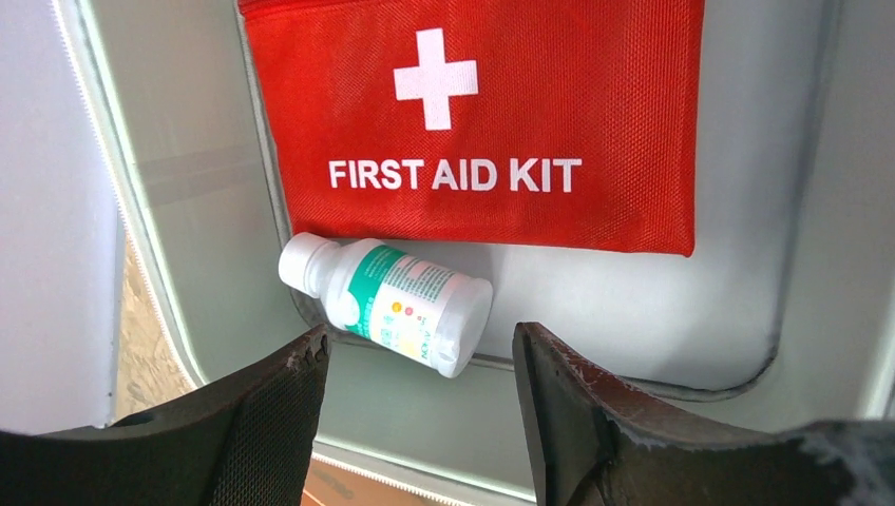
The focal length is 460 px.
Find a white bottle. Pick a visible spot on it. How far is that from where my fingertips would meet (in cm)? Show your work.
Where the fingertips would meet: at (430, 334), depth ≈ 14.8 cm
White bottle: at (415, 306), depth ≈ 18.8 cm
Forward = object depth − fingertip depth = 18.8 − 14.8 = 4.0 cm
Right of the fingertips ≈ -0.8 cm
Down from the fingertips ≈ -0.5 cm
Distance = √(forward² + right² + down²) = √(4.0² + (-0.8)² + (-0.5)²) = 4.1 cm
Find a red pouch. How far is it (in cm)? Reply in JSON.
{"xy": [482, 120], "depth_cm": 17.2}
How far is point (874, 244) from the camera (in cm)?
11.0
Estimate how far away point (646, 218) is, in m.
0.16
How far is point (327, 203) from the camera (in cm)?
21.8
